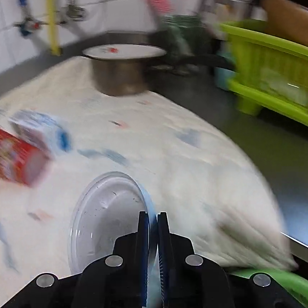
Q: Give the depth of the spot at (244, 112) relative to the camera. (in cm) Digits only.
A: 43.2
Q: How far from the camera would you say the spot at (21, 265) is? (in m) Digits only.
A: 0.201
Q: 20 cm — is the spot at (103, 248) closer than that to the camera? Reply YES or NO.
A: YES
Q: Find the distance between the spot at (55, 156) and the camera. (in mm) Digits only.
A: 331
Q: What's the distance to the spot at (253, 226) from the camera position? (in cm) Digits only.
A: 24.9
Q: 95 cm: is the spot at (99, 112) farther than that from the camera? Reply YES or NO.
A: NO
